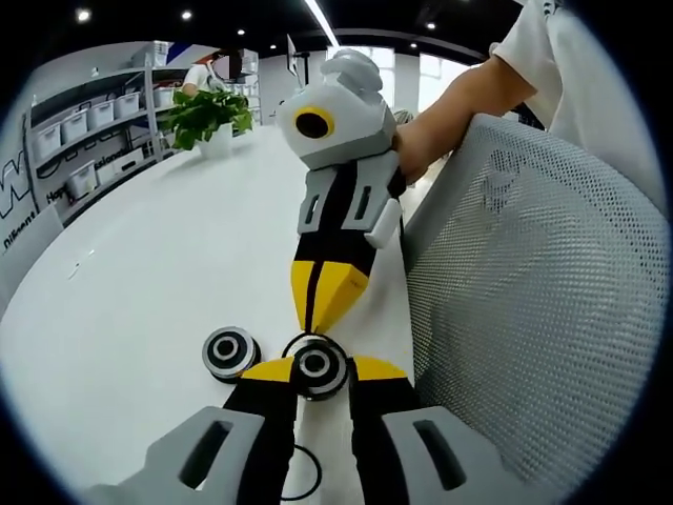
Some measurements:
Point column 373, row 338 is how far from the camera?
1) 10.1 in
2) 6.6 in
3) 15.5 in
2
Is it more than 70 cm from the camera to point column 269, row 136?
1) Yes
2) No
1
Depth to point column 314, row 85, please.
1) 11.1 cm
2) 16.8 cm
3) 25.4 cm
1
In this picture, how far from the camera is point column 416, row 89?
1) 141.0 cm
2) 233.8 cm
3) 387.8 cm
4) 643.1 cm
3
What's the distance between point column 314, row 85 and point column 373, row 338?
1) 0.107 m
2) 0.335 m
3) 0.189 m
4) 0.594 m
3
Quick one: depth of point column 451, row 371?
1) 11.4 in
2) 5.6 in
2
